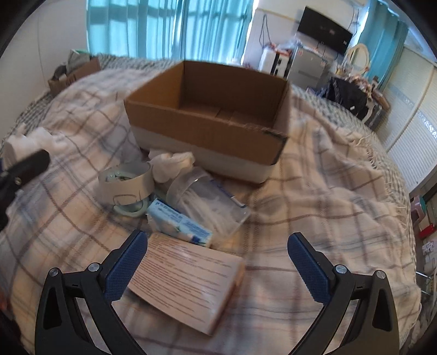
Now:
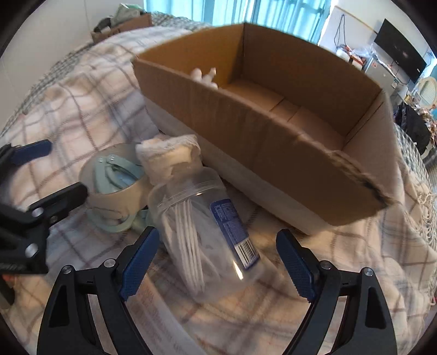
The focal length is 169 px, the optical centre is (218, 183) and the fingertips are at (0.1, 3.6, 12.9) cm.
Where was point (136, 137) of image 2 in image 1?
[126, 159]
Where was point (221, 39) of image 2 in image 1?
[171, 76]
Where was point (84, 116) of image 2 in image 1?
[81, 150]
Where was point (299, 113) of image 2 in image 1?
[234, 115]
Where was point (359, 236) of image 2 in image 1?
[299, 177]
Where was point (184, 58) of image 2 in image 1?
[151, 95]
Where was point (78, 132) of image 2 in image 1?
[81, 161]
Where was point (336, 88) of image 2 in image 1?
[255, 90]
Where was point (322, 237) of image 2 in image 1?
[271, 185]
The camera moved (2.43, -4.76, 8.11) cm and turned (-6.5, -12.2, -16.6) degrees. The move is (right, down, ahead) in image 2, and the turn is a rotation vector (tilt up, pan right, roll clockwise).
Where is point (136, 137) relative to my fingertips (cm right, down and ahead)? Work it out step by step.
In image 1: (126, 159)
Lens distortion: too large to triangulate
Depth by eye ≈ 18.5 cm
Right of the camera ≈ -10.0 cm
Down from the camera ≈ -5.6 cm
Offset = (right, down, depth) − fingertips = (-10.0, -5.6, 18.5) − (0.1, 3.6, 12.9) = (-10.1, -9.2, 5.6) cm
Would closing now pinch that exact spot? no
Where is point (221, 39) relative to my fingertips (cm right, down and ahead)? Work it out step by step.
In image 1: (171, 76)
Lens distortion: too large to triangulate
Depth by eye ≈ 15.9 cm
Right of the camera ≈ 0.3 cm
Down from the camera ≈ -18.6 cm
Offset = (right, down, depth) − fingertips = (0.3, -18.6, 15.9) − (0.1, 3.6, 12.9) = (0.2, -22.2, 3.0) cm
Would closing now pinch that exact spot? no
